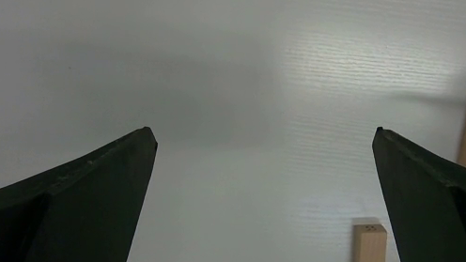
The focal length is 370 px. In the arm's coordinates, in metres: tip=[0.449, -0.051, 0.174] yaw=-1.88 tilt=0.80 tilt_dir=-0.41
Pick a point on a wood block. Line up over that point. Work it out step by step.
Wood block: pixel (370, 236)
Where the gripper would land: (251, 99)
Gap right in the image ≈ 0.102 m
Gap up in the image ≈ -0.124 m
Image right, in the arm's axes = (cos(yaw), sin(yaw)) = (cos(-1.88), sin(-1.88)) = (-0.304, -0.953)
Image up, in the arm's axes = (-sin(yaw), cos(yaw)) = (0.953, -0.304)
Move = gap right × image right + gap up × image up = 0.102 × (-0.304, -0.953) + (-0.124) × (0.953, -0.304) = (-0.149, -0.060) m
Goal = tip + move = (0.449, -0.051) + (-0.149, -0.060) = (0.300, -0.111) m
Distance to move = √((-0.149)² + (-0.060)²) = 0.161 m
Lined up before moving (within 0.02 m)? 0.161 ≥ 0.02, so no
